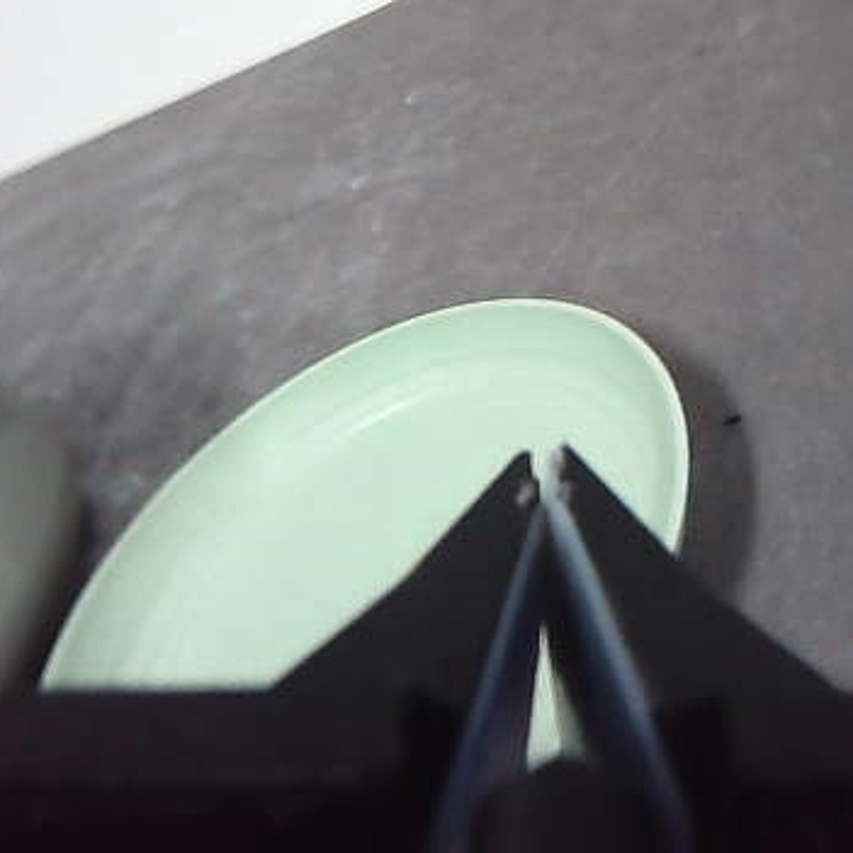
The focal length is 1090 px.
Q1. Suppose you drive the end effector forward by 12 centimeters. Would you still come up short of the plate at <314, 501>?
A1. Yep

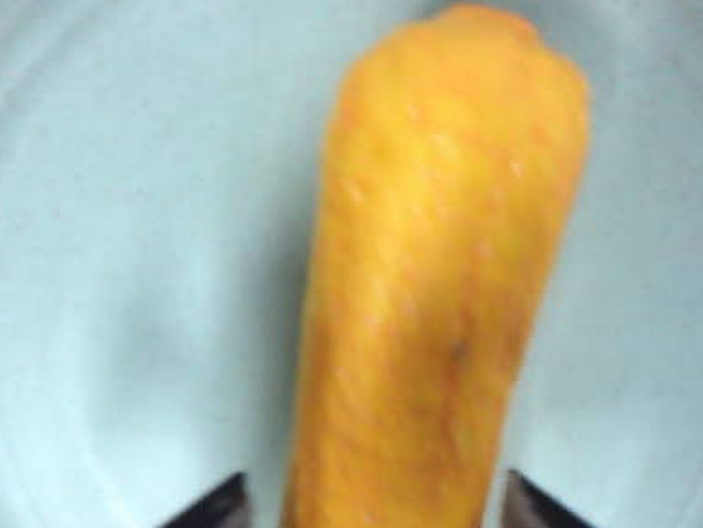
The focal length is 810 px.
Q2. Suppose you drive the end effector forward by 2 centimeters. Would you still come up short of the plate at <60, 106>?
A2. Yep

